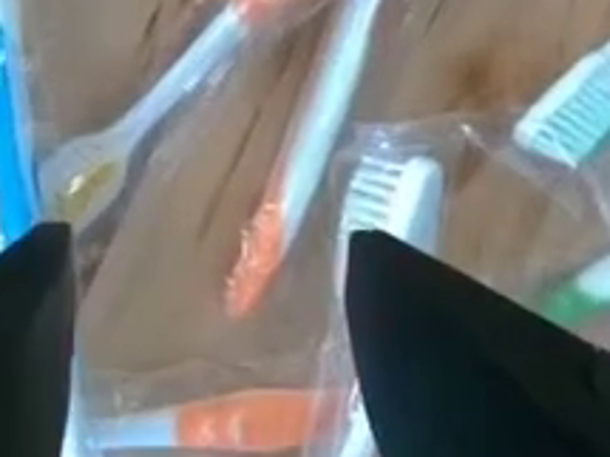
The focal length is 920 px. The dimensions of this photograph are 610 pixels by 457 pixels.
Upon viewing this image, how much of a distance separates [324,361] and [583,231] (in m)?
0.07

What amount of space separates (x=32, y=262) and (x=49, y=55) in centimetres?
8.4

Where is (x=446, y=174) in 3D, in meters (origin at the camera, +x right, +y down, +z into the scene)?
(0.030, -0.012, 0.212)

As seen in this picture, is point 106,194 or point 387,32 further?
point 387,32

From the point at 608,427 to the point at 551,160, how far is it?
16.0cm

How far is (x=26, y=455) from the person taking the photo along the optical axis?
8.0 cm

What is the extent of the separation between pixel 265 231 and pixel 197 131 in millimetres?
26

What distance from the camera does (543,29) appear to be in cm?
21.8

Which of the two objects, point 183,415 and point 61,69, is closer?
point 61,69

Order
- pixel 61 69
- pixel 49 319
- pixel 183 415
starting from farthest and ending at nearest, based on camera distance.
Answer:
1. pixel 183 415
2. pixel 61 69
3. pixel 49 319

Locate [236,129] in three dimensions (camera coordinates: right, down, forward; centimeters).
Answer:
(-1.4, -2.0, 18.6)

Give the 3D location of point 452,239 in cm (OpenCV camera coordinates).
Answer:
(3.1, 0.2, 21.5)

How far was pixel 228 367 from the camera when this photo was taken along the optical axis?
0.20 metres

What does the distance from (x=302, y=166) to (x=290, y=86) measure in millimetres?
17

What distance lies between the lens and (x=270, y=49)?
18.6 cm

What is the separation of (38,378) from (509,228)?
0.15 meters

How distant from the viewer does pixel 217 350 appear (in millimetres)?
194

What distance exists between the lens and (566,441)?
0.07 m

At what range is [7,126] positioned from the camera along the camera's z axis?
0.15 m

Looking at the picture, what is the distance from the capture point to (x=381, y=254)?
0.335 ft

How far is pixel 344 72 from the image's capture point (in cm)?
19.1

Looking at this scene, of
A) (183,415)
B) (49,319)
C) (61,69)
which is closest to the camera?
(49,319)
